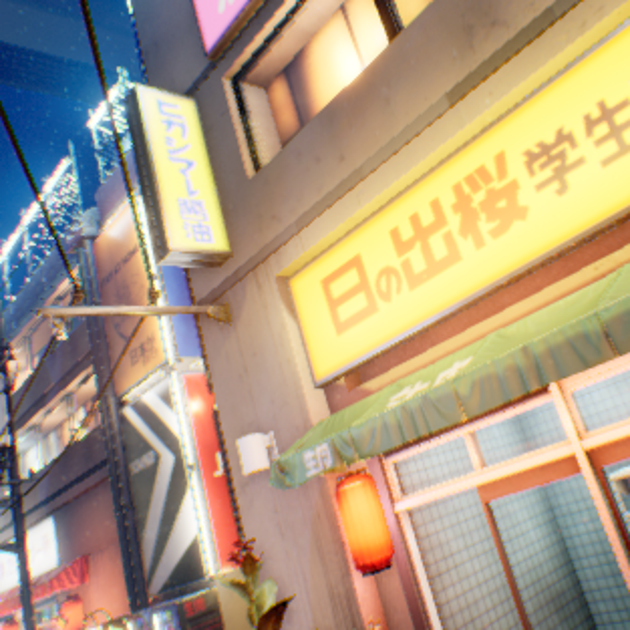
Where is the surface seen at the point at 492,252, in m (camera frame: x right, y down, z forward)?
(1.62, -0.58, 5.65)

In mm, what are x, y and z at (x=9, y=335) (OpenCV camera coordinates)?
(-10448, 557, 24458)

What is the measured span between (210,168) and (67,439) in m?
16.5

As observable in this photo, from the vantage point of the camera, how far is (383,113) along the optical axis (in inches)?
256

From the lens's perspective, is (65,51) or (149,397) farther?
(65,51)

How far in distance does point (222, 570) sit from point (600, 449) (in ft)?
35.1

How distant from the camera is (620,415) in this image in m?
7.95

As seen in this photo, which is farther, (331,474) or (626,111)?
(331,474)

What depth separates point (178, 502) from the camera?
1487 centimetres

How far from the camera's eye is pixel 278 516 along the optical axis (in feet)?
26.0

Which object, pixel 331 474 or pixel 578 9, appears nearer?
pixel 578 9

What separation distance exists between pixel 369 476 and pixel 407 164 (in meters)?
3.30

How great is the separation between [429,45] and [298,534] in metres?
5.51

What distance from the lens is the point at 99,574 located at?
60.3ft

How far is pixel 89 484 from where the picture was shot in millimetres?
18953

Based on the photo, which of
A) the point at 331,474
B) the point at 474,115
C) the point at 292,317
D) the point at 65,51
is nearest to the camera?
the point at 474,115

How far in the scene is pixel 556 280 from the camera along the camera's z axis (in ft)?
18.4

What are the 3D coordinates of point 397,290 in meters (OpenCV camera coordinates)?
(0.88, -0.27, 6.57)

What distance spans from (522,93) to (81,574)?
17.5m

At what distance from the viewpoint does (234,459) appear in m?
8.65

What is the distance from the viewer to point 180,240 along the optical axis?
8.27 m

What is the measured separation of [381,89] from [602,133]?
253 cm

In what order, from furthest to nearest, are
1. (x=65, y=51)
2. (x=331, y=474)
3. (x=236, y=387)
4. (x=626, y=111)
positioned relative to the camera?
(x=65, y=51), (x=236, y=387), (x=331, y=474), (x=626, y=111)
